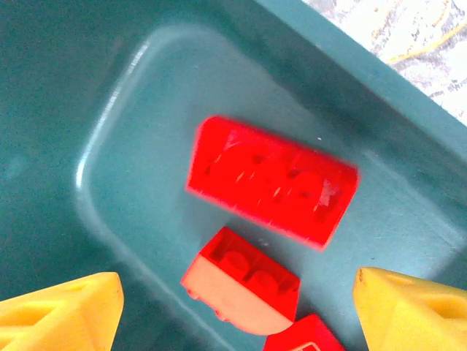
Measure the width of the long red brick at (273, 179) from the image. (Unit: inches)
1.3 inches
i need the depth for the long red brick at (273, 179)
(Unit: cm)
10.8 centimeters
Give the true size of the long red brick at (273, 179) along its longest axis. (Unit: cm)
6.4 centimeters
